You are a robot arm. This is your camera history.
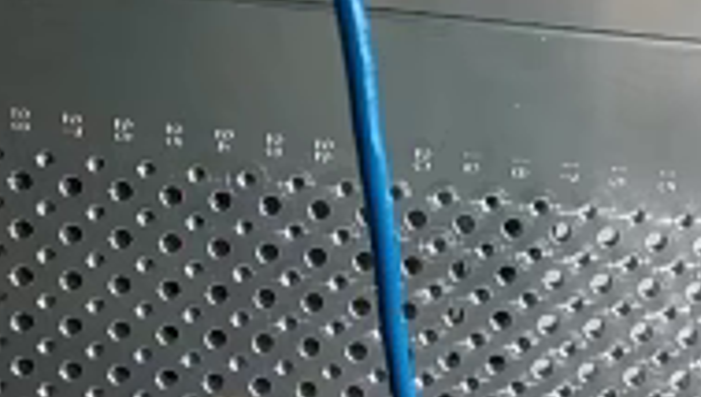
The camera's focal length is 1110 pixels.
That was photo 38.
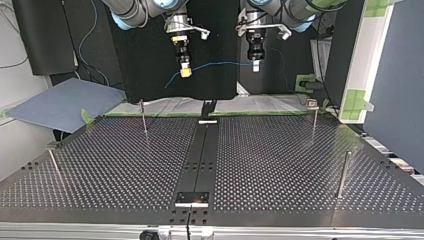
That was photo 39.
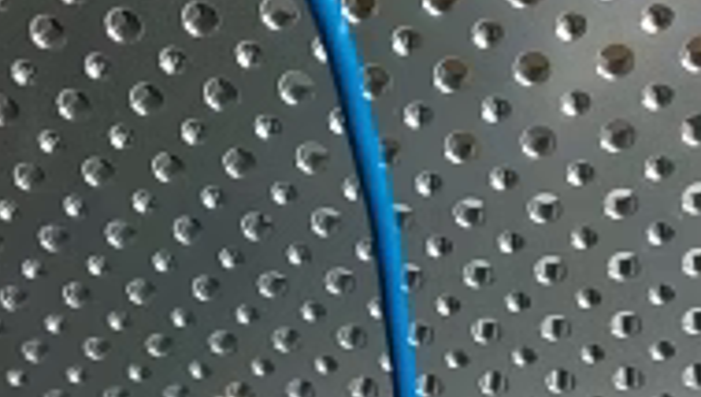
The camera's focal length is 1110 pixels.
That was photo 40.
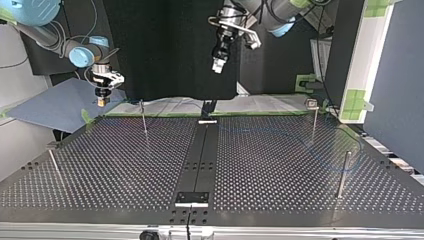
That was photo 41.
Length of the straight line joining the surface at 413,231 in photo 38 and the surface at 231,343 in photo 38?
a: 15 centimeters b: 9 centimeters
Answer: b
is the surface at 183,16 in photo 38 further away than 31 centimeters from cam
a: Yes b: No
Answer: a
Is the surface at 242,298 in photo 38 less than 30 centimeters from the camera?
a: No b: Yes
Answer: a
